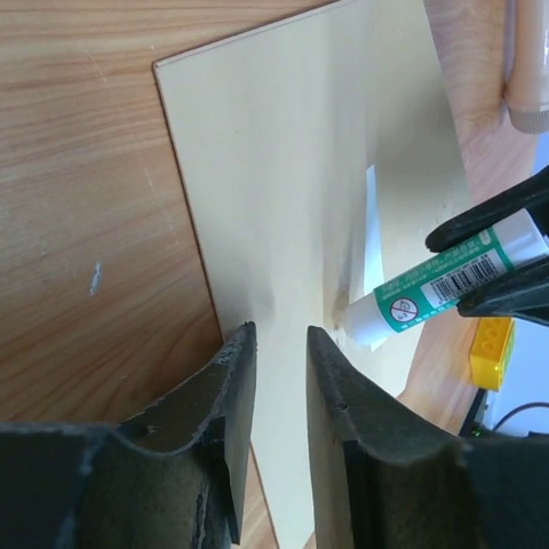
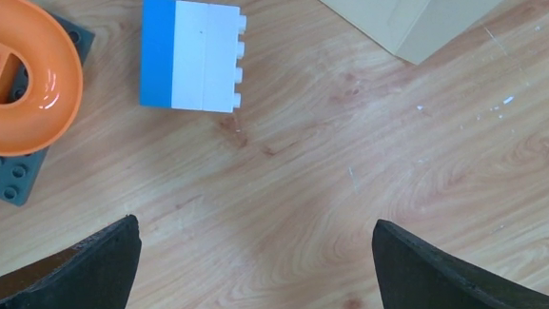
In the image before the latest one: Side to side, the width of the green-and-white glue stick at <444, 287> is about 1.8 cm.
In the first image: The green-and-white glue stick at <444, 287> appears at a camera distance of 17.0 cm.
